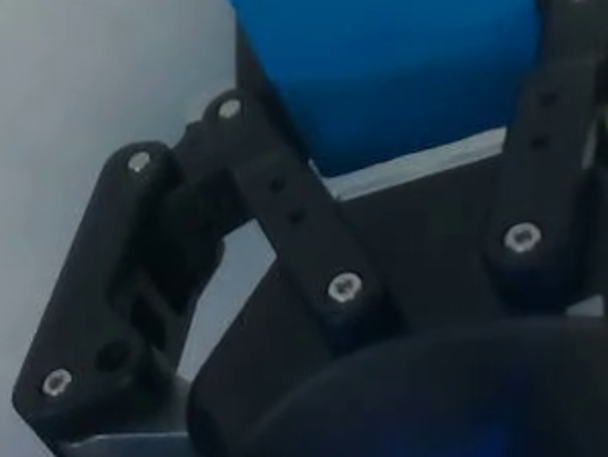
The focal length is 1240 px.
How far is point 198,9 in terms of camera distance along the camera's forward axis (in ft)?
0.956

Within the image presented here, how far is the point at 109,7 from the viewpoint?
0.292 m

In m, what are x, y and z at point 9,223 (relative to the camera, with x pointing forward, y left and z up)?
(0.344, 0.083, 0.001)

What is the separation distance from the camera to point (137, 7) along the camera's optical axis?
0.292m

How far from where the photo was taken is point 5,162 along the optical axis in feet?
1.076

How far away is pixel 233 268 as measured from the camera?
1.164 feet

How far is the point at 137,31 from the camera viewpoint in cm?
29.7

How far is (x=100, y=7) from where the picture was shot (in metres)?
0.292

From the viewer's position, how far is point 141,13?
293 millimetres

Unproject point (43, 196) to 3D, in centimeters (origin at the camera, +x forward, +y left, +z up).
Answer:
(33.6, 7.1, 0.9)

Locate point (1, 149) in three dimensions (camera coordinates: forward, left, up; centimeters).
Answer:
(32.5, 8.1, 2.1)

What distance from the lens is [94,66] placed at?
30.5 cm

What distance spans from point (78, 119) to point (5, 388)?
11.9cm
